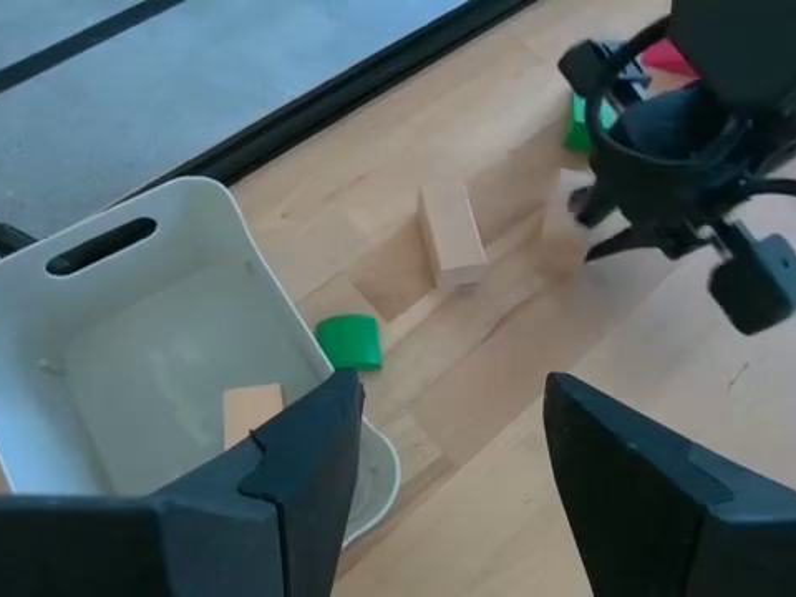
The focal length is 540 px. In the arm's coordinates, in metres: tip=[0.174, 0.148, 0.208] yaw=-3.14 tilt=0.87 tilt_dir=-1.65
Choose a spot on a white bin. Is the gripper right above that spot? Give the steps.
White bin: at (105, 350)
Where the gripper would land: (388, 528)
Error right in the image ~ -0.171 m
Error up in the image ~ 0.094 m
Image right, in the arm's axes = (cos(yaw), sin(yaw)) = (cos(-3.14), sin(-3.14)) = (-1.000, -0.002)
Image up, in the arm's axes = (-sin(yaw), cos(yaw)) = (0.002, -1.000)
Move = error right * image right + error up * image up = -0.171 * (-1.000, -0.002) + 0.094 * (0.002, -1.000) = (0.171, -0.094) m
Target = tip + move = (0.174, 0.148) + (0.171, -0.094) = (0.345, 0.054) m
Distance to move = sqrt(0.171**2 + (-0.094)**2) = 0.195 m
Lined up (within 0.02 m)? 0.195 >= 0.02, so no
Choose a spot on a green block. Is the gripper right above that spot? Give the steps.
Green block: at (347, 332)
Where the gripper would land: (388, 528)
Error right in the image ~ -0.028 m
Error up in the image ~ 0.105 m
Image right, in the arm's axes = (cos(yaw), sin(yaw)) = (cos(-3.14), sin(-3.14)) = (-1.000, -0.002)
Image up, in the arm's axes = (-sin(yaw), cos(yaw)) = (0.002, -1.000)
Move = error right * image right + error up * image up = -0.028 * (-1.000, -0.002) + 0.105 * (0.002, -1.000) = (0.028, -0.105) m
Target = tip + move = (0.174, 0.148) + (0.028, -0.105) = (0.202, 0.043) m
Distance to move = sqrt(0.028**2 + (-0.105)**2) = 0.109 m
Lined up (within 0.02 m)? 0.109 >= 0.02, so no
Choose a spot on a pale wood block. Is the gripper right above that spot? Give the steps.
Pale wood block: at (564, 237)
Where the gripper would land: (388, 528)
Error right in the image ~ 0.110 m
Error up in the image ~ 0.176 m
Image right, in the arm's axes = (cos(yaw), sin(yaw)) = (cos(-3.14), sin(-3.14)) = (-1.000, -0.002)
Image up, in the arm's axes = (-sin(yaw), cos(yaw)) = (0.002, -1.000)
Move = error right * image right + error up * image up = 0.110 * (-1.000, -0.002) + 0.176 * (0.002, -1.000) = (-0.110, -0.176) m
Target = tip + move = (0.174, 0.148) + (-0.110, -0.176) = (0.064, -0.028) m
Distance to move = sqrt((-0.110)**2 + (-0.176)**2) = 0.208 m
Lined up (within 0.02 m)? 0.208 >= 0.02, so no
